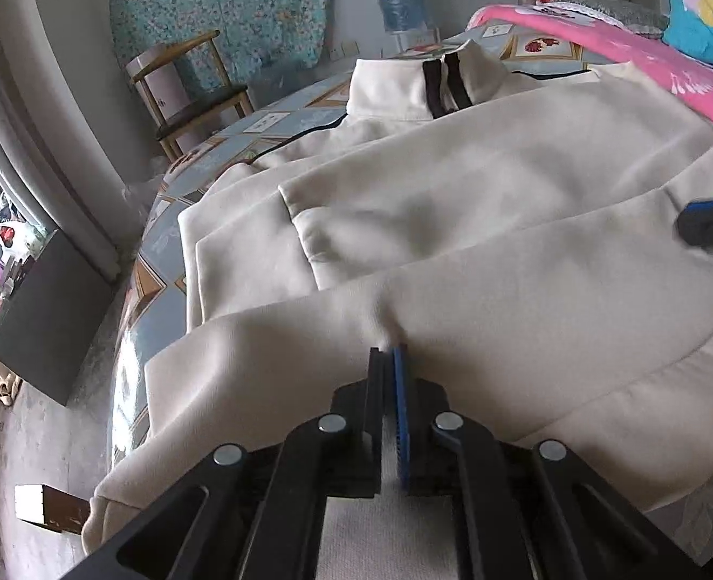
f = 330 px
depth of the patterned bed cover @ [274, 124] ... 407 millimetres.
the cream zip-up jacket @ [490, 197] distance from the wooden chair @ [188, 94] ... 1959 millimetres.
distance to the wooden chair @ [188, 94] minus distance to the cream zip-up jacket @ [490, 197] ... 1293 millimetres.
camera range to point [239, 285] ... 177 millimetres.
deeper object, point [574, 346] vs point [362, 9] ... Point [362, 9].
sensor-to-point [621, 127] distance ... 178 millimetres.
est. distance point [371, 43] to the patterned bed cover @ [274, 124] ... 1662 millimetres.
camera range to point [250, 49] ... 1416 millimetres.
